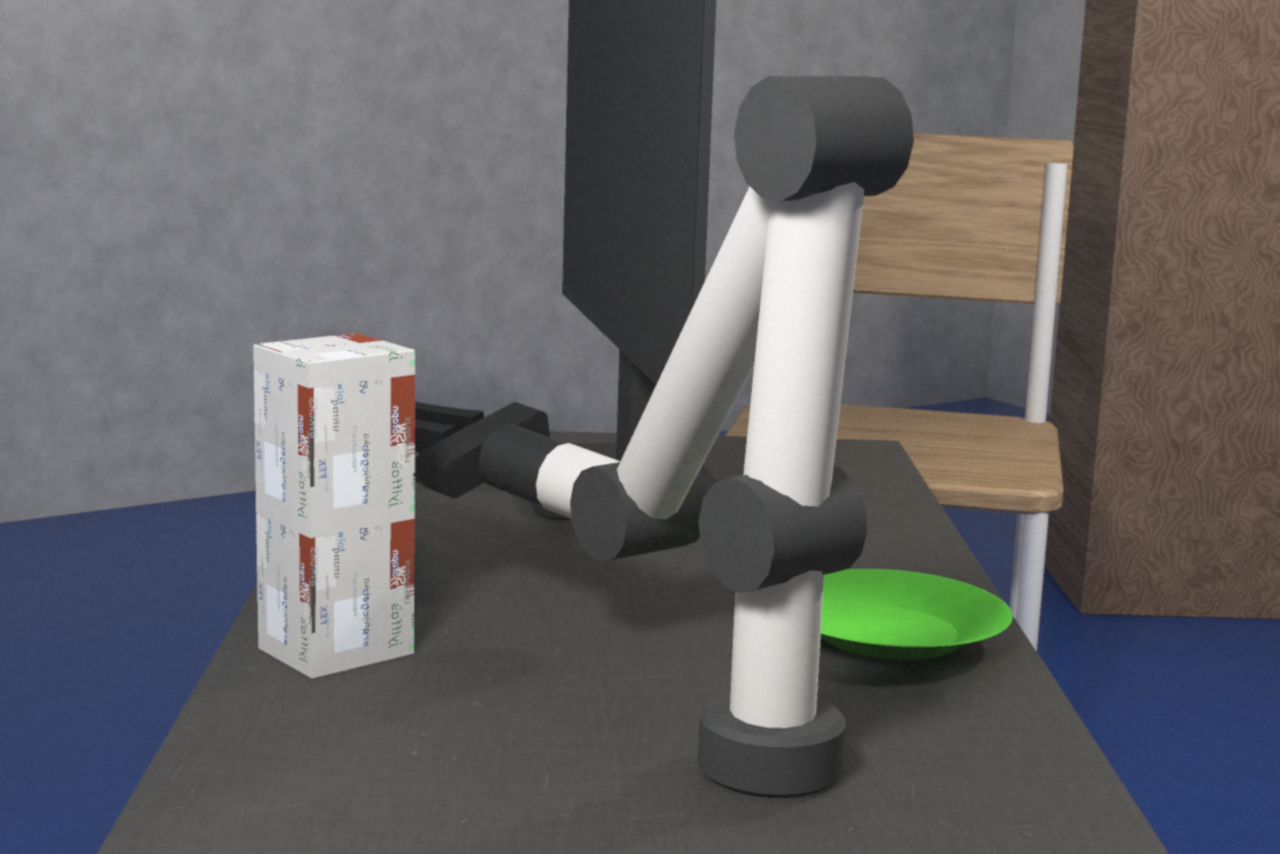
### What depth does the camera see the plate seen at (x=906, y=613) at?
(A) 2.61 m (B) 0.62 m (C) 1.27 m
(C)

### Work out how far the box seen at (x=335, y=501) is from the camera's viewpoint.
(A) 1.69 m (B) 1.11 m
(B)

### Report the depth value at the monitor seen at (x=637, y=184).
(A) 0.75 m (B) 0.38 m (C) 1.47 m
(C)

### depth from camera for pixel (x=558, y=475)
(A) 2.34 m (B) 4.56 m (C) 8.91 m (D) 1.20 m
(D)

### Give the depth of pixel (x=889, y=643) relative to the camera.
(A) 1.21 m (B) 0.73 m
(A)

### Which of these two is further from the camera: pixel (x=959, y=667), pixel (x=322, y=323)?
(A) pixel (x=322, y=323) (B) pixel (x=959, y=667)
(A)

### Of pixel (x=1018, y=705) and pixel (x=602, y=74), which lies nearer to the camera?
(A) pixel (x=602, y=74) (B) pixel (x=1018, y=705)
(B)

